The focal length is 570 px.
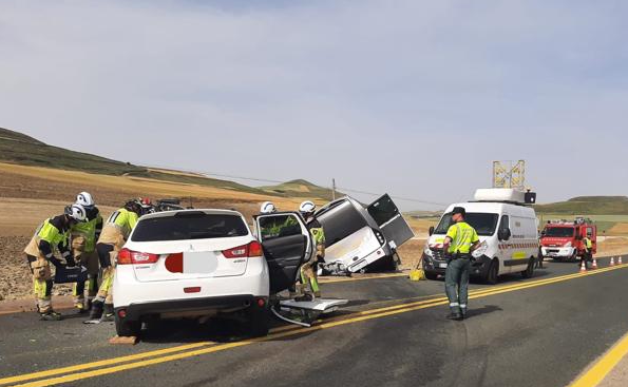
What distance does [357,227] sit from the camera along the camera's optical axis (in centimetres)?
1684

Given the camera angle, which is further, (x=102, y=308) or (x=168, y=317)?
(x=102, y=308)

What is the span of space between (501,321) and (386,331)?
87.8 inches

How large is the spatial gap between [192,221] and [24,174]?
47.2 metres

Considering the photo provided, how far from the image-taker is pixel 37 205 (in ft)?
101

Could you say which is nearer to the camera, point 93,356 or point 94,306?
point 93,356

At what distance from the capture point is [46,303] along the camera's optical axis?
7.89 meters

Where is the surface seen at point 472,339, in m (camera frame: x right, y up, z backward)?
(1.98, -1.82, -7.13)

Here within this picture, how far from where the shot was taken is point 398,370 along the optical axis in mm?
5523

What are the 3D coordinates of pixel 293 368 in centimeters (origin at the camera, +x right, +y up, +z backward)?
(-19, -169, -550)

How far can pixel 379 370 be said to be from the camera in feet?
18.1

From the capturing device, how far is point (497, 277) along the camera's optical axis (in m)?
16.6

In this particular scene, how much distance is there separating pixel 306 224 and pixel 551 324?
12.9ft

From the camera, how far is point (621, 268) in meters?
23.8

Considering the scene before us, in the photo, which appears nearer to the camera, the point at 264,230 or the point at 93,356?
the point at 93,356

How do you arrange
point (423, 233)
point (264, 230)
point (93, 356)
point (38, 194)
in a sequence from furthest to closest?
point (423, 233), point (38, 194), point (264, 230), point (93, 356)

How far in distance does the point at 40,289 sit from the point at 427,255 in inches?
391

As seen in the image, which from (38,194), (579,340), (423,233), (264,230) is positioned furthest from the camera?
(423,233)

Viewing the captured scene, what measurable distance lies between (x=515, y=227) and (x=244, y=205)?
131ft

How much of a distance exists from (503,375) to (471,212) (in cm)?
1106

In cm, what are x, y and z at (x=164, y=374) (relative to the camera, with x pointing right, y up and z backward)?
(-137, -166, -520)

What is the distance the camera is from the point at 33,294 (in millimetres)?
10485

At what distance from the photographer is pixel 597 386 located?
5.11 m
